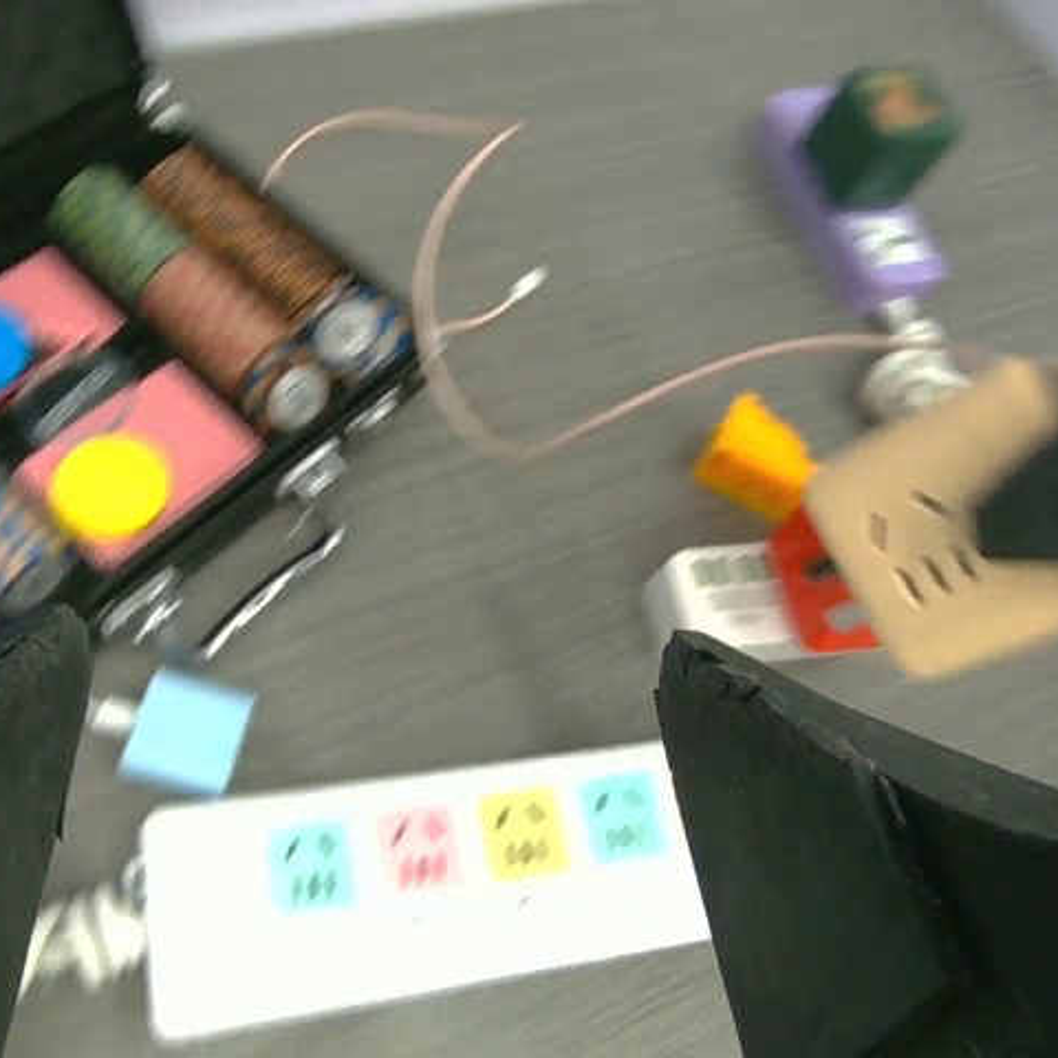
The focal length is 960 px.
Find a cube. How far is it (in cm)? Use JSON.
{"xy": [884, 131], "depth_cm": 51.2}
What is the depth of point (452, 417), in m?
0.492
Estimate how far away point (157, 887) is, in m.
0.344
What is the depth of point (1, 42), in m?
0.450
